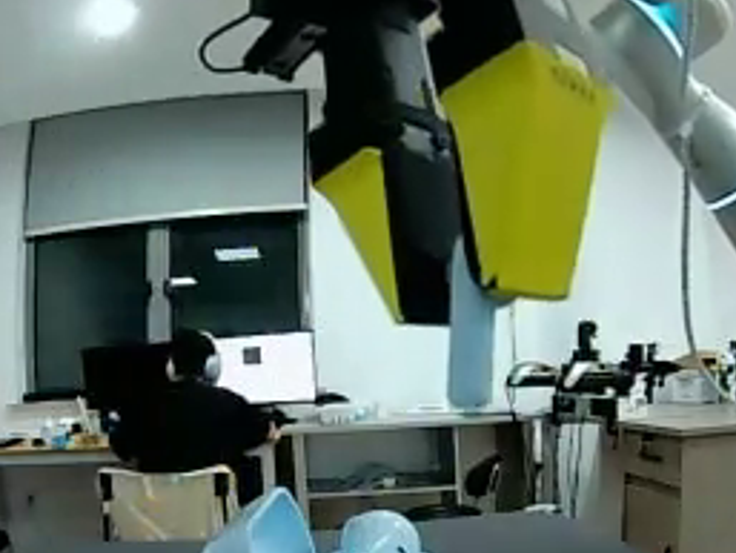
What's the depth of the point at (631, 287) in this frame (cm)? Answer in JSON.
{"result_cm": 296.5}
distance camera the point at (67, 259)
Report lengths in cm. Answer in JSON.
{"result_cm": 308.4}
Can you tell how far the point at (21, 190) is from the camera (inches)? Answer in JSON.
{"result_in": 119.2}
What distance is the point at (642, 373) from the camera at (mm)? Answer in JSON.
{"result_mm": 1931}
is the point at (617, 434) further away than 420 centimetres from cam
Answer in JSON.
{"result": false}
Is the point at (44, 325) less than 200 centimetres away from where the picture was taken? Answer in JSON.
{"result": false}
